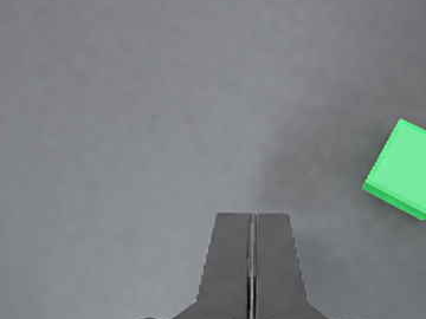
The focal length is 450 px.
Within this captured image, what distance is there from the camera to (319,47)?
163 millimetres

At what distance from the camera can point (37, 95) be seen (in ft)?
0.627

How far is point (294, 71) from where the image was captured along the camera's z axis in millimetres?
164

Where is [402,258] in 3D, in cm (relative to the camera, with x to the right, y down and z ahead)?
(6.4, 3.3, 14.4)

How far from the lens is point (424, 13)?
0.155m

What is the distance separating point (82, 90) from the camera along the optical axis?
18.6 cm

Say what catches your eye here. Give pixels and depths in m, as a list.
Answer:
- block (415, 170): 0.127 m

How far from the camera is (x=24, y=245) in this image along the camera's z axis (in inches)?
7.16

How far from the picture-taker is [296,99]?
0.162 m

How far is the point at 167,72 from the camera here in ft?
0.582

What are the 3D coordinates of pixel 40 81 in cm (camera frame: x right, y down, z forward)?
(-7.0, -3.2, 19.2)
